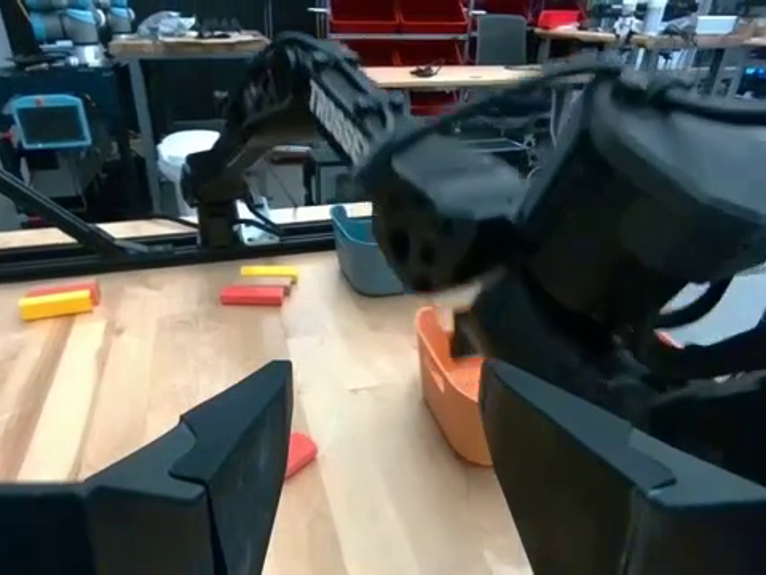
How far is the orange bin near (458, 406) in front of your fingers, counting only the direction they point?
Still 9.2 in.
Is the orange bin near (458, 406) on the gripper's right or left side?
Easy: right.
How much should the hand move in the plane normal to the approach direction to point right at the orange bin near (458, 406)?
Go 3.0 in to the right and 6.3 in down.
